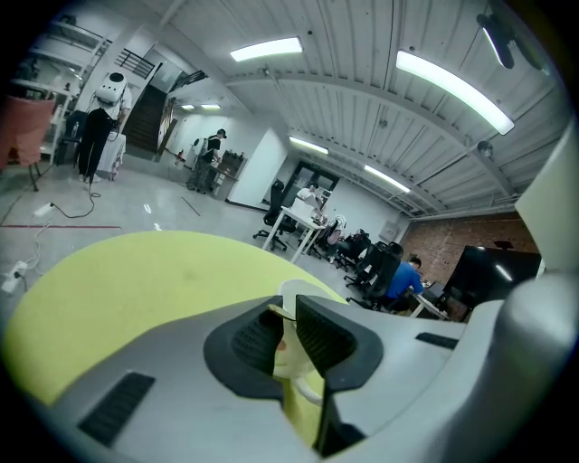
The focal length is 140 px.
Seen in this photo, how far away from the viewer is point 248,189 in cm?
401.8

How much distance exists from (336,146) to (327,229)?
2473 millimetres

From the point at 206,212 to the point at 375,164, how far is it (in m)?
4.305

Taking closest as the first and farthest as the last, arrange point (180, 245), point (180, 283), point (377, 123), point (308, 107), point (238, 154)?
point (180, 283), point (180, 245), point (377, 123), point (308, 107), point (238, 154)

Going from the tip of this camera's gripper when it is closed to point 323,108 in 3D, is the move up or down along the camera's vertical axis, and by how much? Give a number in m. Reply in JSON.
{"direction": "up", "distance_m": 2.699}

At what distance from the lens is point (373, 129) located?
2.176 metres

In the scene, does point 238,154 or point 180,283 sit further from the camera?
point 238,154

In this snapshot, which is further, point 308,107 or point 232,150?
point 232,150

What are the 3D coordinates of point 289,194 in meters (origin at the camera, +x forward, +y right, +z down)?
(4.804, 0.005, -1.234)

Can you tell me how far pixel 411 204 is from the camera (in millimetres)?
3501

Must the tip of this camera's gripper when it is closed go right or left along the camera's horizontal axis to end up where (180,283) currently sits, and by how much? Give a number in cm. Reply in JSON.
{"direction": "left", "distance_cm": 17.9}

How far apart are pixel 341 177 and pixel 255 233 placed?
3579 millimetres

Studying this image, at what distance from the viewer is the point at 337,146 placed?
3.518m

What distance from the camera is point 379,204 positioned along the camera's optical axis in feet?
13.630

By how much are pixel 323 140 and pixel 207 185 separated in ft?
12.124

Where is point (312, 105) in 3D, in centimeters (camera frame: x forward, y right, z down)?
(242.6, 53.0, -278.2)

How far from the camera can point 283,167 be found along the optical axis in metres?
4.741

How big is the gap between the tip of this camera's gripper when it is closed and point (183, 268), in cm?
22.0

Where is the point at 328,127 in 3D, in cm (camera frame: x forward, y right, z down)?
(294.4, 101.6, -261.0)

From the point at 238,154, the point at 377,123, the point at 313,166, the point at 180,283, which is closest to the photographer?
the point at 180,283

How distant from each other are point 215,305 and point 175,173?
4562 mm

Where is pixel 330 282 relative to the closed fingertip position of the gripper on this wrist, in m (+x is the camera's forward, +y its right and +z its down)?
(2.359, 0.792, 0.971)

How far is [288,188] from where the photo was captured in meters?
4.805

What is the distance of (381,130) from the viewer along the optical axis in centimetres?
206.3

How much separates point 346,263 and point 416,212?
123.40 inches

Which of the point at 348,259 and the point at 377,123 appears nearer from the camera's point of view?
the point at 377,123

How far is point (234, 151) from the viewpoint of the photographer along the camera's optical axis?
3.561 m
